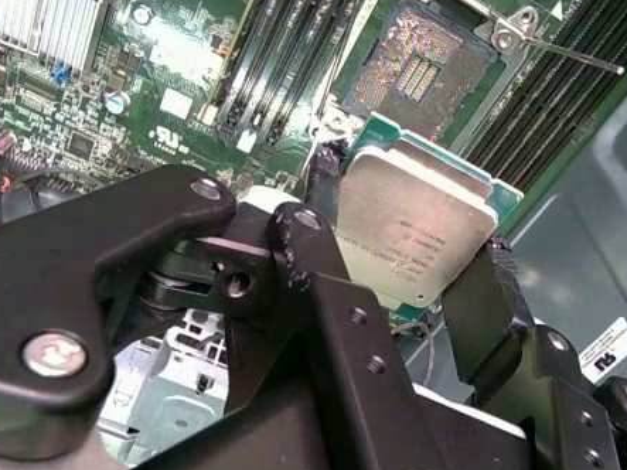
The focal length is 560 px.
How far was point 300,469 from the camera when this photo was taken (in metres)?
0.067

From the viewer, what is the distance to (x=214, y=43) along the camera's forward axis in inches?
10.37

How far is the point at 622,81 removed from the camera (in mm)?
251

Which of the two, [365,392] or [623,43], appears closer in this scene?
[365,392]

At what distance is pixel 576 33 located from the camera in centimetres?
24.1

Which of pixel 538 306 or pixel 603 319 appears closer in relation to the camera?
pixel 603 319

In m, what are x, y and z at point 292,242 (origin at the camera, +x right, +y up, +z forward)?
(-0.004, -0.002, 0.105)

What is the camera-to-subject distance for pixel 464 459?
0.080m

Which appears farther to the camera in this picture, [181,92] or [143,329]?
[181,92]

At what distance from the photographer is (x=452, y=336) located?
14.7 centimetres

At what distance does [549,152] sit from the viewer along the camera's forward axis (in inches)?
10.68

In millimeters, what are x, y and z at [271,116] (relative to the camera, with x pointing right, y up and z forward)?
(-20, 57, 276)

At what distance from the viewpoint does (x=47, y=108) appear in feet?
0.949

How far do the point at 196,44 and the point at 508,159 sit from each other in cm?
16.0

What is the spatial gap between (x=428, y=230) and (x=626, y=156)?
0.154 meters

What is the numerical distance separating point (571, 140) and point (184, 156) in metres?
0.196

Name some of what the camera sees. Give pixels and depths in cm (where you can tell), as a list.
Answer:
- cpu [416,239]: 14.8 cm
- thin metal locking lever [579,55]

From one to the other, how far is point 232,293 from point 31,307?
4.5cm
